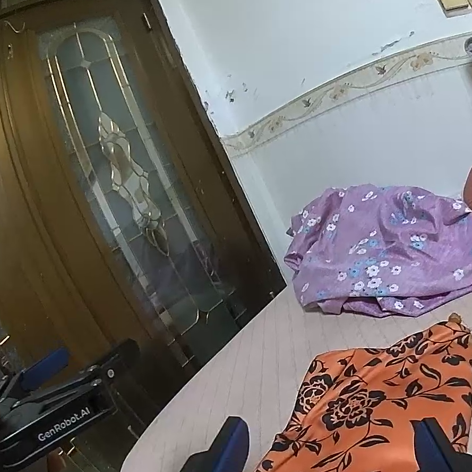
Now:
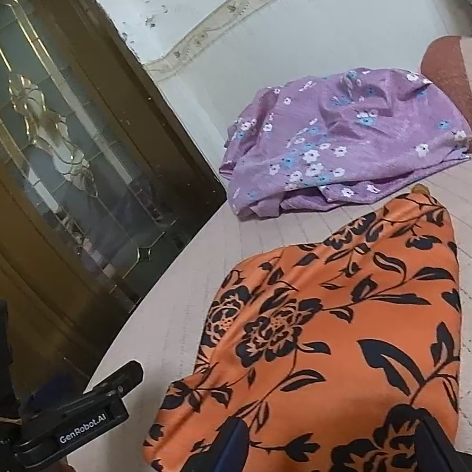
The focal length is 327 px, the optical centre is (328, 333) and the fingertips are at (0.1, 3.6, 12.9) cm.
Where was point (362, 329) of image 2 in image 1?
[412, 413]
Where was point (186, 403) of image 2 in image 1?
[290, 449]
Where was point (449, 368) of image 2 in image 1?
[462, 440]
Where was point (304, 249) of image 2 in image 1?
[370, 353]
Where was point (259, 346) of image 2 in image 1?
[340, 418]
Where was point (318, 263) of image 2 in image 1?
[381, 365]
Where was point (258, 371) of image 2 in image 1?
[341, 434]
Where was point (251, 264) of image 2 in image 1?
[330, 358]
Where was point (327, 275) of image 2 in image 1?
[387, 375]
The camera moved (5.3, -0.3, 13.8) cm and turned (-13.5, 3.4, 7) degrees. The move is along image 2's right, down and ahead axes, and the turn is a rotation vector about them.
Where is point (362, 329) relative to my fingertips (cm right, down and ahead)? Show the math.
Same point in image 1: (412, 413)
Lens distortion: too large to triangulate
Estimated depth ~ 20.9 cm
Right of the camera = (x - centre x) * depth / focal length = (362 - 328) * 20.9 / 327 = 2.2 cm
Down from the camera = (y - centre y) * depth / focal length = (329 - 333) * 20.9 / 327 = -0.3 cm
From the fingertips = (right, down, depth) - fingertips = (2.2, -0.3, 20.9) - (0.1, 3.6, 12.9) = (2.1, -3.9, 8.0) cm
Would closing now pinch that exact spot? no
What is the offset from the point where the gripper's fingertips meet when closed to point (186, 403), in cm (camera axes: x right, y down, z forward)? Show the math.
Same point in image 1: (290, 449)
Lens distortion: too large to triangulate
Estimated depth ~ 22.2 cm
Right of the camera ~ -10.5 cm
Down from the camera ~ 5.2 cm
From the fingertips = (right, down, depth) - fingertips = (-10.5, 5.2, 22.2) - (0.1, 3.6, 12.9) = (-10.6, 1.6, 9.3) cm
Would closing now pinch that exact spot? no
